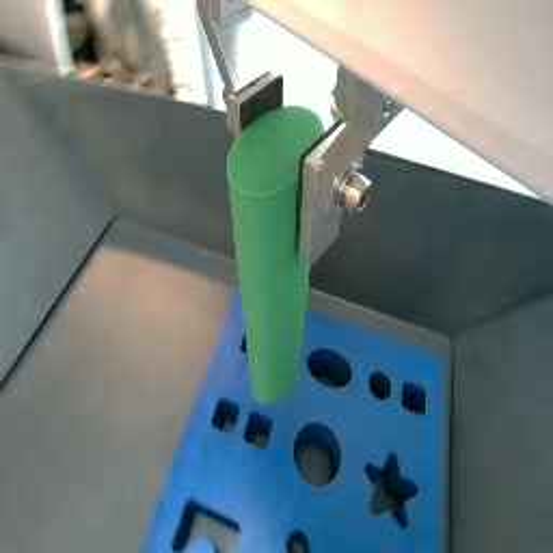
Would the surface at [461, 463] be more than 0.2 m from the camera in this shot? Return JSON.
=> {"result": true}
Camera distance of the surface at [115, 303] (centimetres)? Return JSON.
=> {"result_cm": 44}
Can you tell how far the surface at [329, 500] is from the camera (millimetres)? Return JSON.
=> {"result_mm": 286}
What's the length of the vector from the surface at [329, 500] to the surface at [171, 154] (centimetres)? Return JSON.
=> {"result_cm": 34}
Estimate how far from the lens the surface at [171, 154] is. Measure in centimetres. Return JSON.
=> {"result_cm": 42}
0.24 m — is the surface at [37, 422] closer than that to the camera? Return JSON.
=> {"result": false}
